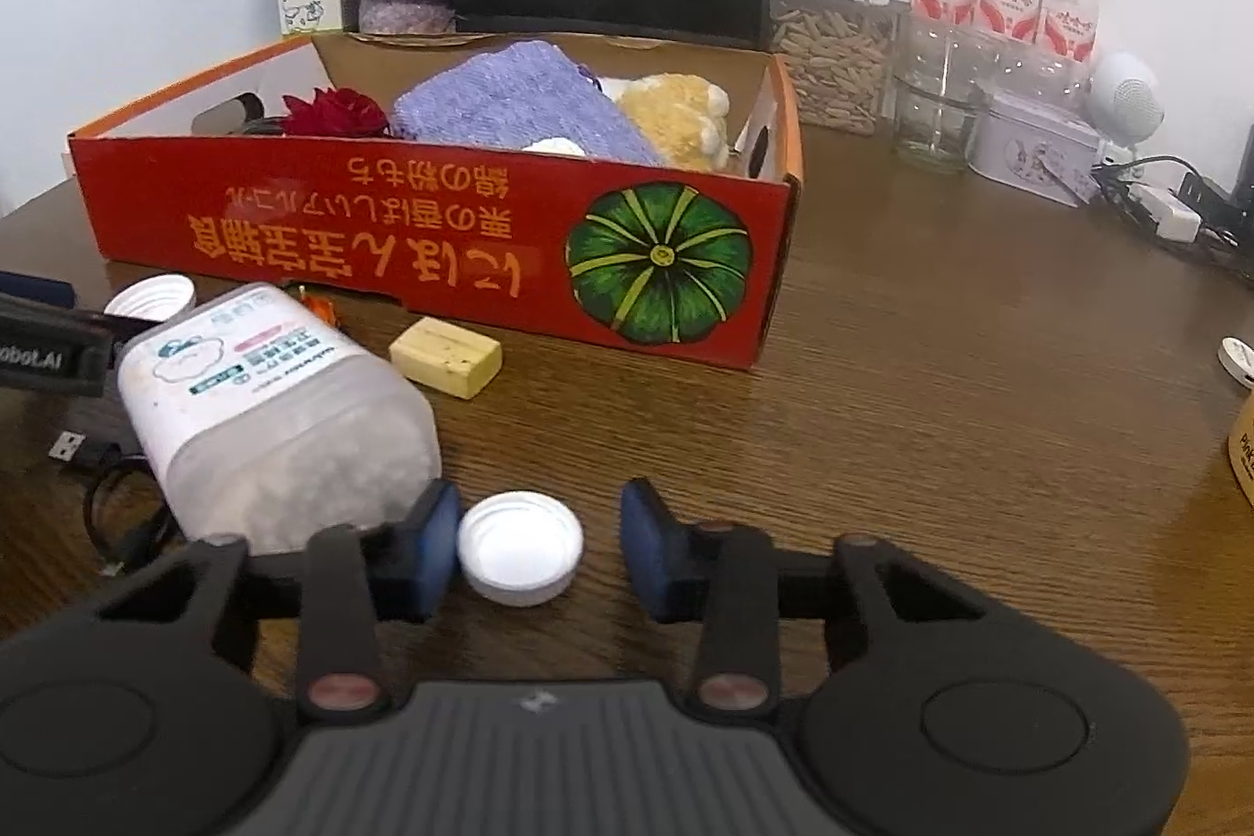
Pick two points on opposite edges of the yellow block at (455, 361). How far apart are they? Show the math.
Real span ~ 3.6 cm
Endpoints: (394, 339), (495, 376)
Span in the image = sqrt((495 - 394)**2 + (376 - 339)**2) = 108 px
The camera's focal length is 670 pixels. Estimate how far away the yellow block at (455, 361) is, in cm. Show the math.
Distance = focal length * real span / span in the image = 670 * 3.6 / 108 = 22.3 cm
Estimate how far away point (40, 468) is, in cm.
17.9
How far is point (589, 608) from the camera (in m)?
0.15
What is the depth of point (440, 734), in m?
0.05
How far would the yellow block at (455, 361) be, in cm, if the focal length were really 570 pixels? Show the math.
Distance = focal length * real span / span in the image = 570 * 3.6 / 108 = 19.0 cm
